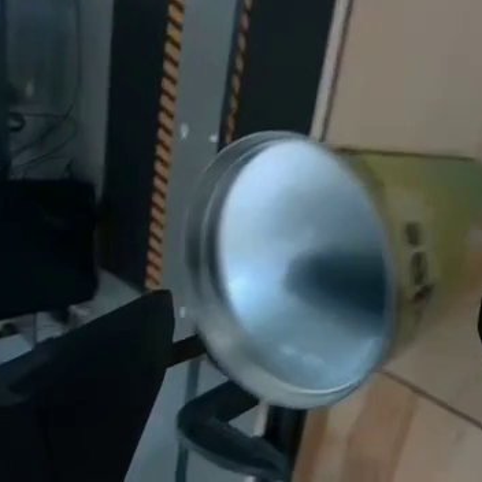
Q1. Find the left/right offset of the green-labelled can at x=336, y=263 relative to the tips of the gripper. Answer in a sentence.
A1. The left/right displacement of the green-labelled can at x=336, y=263 relative to the tool tip is 0.2 cm left.

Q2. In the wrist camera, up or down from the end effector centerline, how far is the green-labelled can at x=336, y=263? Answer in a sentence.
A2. Looking through the wrist camera, the vertical separation between the gripper's forward line and the green-labelled can at x=336, y=263 is 1.9 cm up.

